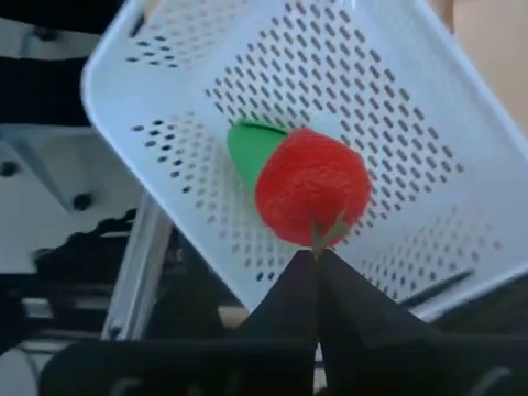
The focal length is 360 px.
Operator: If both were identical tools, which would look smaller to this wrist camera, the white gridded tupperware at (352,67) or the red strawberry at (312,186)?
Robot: the white gridded tupperware
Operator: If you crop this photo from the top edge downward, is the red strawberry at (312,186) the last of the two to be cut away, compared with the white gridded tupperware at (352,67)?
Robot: yes
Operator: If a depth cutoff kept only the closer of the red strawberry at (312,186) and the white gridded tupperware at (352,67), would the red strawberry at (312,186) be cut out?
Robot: no
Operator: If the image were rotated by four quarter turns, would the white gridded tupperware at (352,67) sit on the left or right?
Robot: right
